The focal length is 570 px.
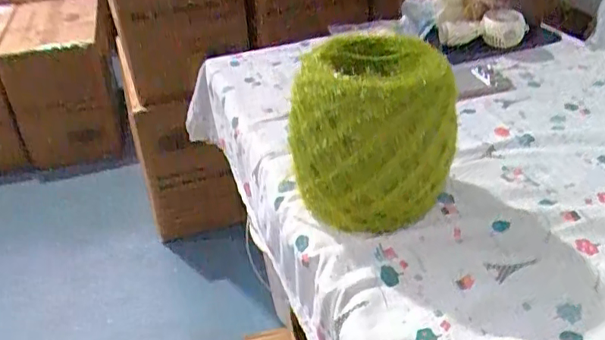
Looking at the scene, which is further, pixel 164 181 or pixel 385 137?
pixel 164 181

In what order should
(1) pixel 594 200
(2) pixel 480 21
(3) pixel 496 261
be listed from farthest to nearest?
(2) pixel 480 21, (1) pixel 594 200, (3) pixel 496 261

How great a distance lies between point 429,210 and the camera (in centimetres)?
57.2

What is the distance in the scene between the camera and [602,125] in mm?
715

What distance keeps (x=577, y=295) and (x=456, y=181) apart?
0.18m

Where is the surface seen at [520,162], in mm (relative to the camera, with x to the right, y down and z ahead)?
(252, -8, 657)

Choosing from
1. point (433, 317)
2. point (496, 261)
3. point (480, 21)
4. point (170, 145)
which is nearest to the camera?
point (433, 317)

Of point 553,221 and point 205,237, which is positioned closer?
point 553,221

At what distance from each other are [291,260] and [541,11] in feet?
2.77

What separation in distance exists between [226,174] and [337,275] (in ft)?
3.46

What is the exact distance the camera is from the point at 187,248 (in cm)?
181.4

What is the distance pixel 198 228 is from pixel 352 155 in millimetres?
1318

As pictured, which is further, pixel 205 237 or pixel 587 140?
pixel 205 237

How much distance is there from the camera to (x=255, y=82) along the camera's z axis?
86.2 cm

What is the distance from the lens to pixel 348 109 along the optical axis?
1.608 feet

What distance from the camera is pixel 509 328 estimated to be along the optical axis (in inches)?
18.05

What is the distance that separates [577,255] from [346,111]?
25.6 cm

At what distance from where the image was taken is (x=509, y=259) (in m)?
0.53

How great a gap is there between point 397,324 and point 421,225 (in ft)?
0.42

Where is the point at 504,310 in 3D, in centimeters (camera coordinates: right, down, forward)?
(16.8, 11.7, 47.3)

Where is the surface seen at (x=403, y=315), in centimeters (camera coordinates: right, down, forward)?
(8.5, 12.1, 47.5)

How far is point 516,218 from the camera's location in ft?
1.87

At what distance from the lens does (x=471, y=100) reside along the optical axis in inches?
30.65
